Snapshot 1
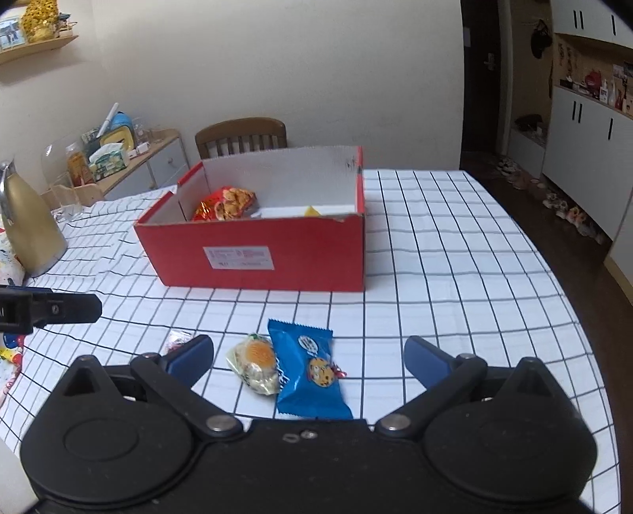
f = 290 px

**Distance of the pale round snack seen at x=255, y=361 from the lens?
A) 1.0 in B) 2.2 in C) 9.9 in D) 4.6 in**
C) 9.9 in

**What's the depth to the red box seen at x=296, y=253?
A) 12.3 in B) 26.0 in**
A) 12.3 in

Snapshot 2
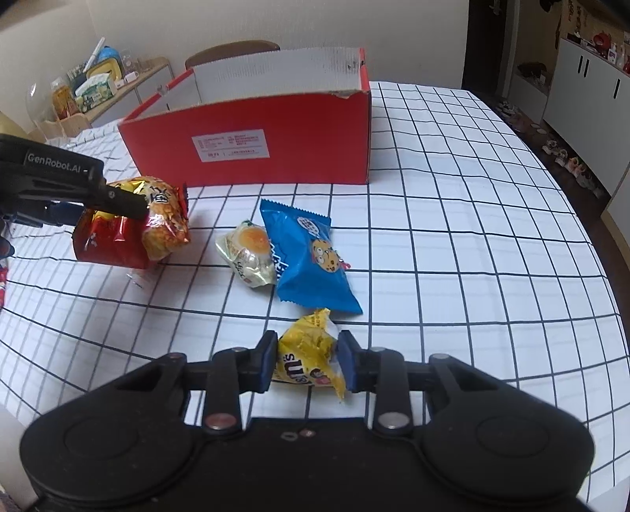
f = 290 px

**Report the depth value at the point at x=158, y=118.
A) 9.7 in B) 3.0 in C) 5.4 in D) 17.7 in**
A) 9.7 in

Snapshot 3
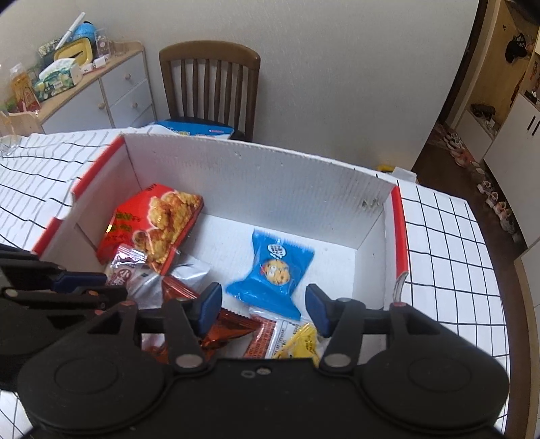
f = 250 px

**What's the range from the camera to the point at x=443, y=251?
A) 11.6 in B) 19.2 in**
A) 11.6 in

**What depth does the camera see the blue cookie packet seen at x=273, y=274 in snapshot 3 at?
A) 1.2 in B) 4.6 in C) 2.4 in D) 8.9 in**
D) 8.9 in

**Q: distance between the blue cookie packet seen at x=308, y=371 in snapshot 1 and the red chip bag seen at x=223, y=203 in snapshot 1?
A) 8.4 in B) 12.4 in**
B) 12.4 in

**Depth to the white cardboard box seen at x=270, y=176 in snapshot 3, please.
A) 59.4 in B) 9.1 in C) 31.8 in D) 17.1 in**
B) 9.1 in

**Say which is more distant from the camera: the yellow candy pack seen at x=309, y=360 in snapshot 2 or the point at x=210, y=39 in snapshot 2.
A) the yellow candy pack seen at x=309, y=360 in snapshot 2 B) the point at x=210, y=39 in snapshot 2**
B) the point at x=210, y=39 in snapshot 2

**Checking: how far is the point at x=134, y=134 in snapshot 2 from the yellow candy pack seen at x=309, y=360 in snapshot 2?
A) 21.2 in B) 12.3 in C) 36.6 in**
B) 12.3 in

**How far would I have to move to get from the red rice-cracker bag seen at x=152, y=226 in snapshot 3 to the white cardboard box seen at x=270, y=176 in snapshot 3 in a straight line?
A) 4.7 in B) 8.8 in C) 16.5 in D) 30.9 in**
A) 4.7 in

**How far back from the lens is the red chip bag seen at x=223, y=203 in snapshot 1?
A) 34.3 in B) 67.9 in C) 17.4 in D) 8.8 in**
C) 17.4 in

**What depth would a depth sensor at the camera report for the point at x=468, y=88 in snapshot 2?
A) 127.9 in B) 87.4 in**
B) 87.4 in

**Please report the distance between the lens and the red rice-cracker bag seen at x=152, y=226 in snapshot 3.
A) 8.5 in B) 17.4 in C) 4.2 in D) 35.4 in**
A) 8.5 in

